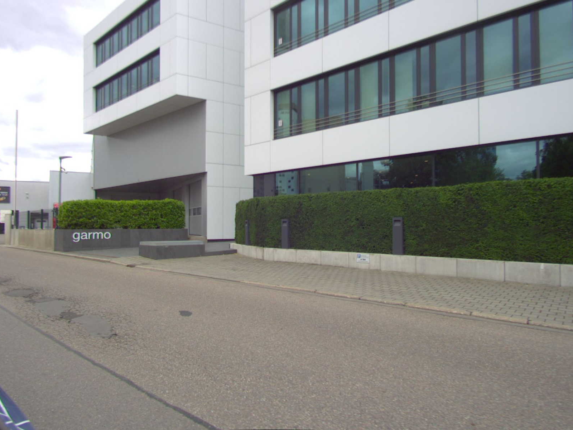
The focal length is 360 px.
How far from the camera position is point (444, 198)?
9078mm

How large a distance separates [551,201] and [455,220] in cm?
192

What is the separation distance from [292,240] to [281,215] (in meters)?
0.98

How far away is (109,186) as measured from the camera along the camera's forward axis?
2902cm

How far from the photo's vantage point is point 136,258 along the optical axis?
14.0m

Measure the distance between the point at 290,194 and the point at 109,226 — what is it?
446 inches

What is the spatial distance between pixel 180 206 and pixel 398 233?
14.0 m

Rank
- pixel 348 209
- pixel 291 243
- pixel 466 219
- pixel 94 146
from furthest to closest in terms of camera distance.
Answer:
pixel 94 146 > pixel 291 243 > pixel 348 209 > pixel 466 219

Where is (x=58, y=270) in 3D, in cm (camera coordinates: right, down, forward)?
(-738, 174, 1138)

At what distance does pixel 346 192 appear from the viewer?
11013 millimetres

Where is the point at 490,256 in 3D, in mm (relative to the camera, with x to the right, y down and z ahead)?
(4759, 940, 8499)

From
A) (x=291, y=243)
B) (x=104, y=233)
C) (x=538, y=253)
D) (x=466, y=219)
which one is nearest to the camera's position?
(x=538, y=253)

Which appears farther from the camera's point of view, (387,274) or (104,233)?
(104,233)

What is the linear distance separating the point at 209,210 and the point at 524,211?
53.6ft

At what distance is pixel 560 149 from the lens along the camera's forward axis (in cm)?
2544

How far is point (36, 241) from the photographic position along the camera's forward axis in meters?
20.0

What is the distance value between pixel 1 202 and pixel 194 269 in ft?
241

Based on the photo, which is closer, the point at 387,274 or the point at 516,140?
the point at 387,274

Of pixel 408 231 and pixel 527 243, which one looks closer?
pixel 527 243

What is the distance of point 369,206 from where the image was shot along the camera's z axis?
10436mm

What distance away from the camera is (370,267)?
10204 millimetres

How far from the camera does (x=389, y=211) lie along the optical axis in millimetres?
10002

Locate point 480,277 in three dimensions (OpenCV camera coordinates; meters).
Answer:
(4.53, 1.42, 8.49)
